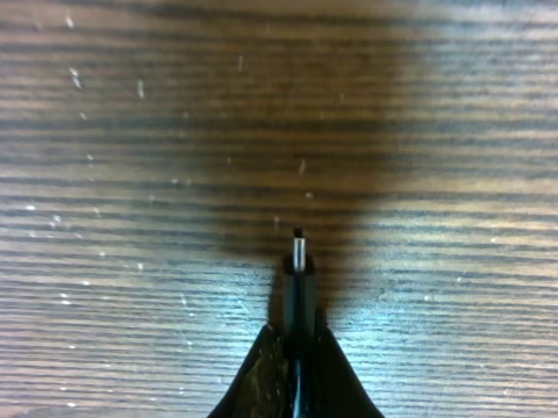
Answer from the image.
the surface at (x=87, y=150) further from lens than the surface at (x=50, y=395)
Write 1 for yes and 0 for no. 0
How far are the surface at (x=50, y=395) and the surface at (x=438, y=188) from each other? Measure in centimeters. 12.8
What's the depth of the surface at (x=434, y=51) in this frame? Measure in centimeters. 6.9
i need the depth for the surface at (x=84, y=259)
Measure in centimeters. 9.7
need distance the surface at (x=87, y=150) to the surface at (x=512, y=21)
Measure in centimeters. 8.8
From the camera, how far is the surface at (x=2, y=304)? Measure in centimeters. 10.6
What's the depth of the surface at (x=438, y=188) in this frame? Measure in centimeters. 8.0
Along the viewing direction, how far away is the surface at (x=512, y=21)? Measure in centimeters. 6.5
